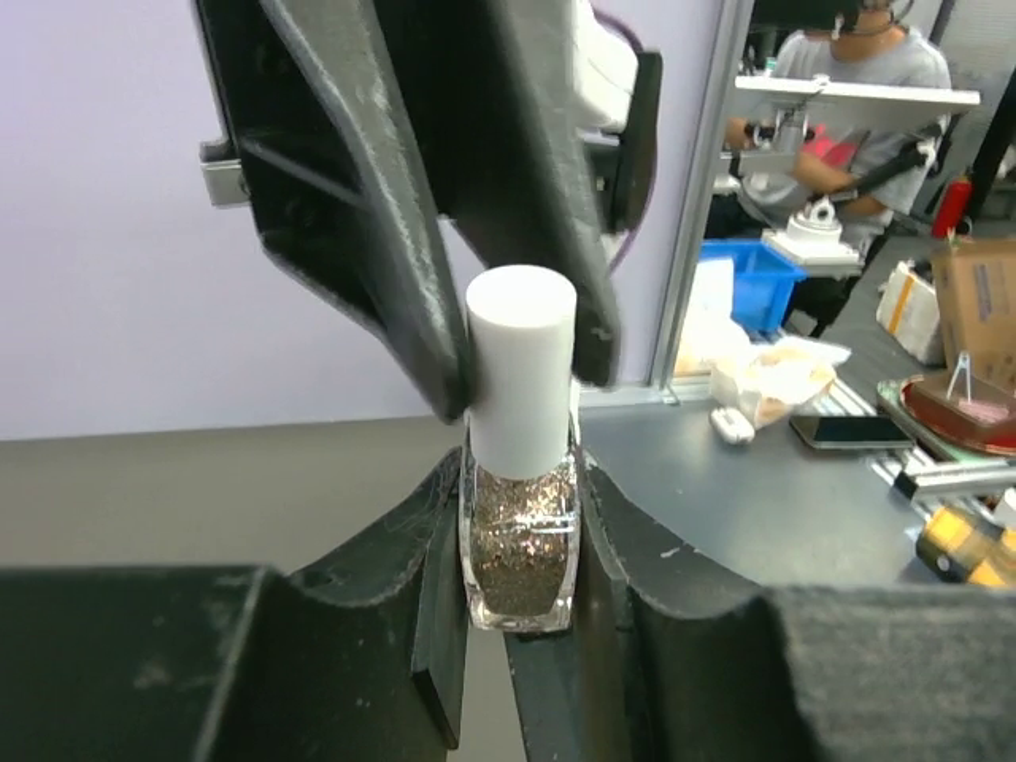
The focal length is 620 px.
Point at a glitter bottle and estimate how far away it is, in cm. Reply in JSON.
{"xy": [519, 507], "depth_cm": 10.2}
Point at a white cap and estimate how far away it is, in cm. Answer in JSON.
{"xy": [519, 305], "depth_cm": 8.3}
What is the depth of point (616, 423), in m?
0.848
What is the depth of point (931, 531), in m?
0.646
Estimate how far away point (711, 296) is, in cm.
95.6
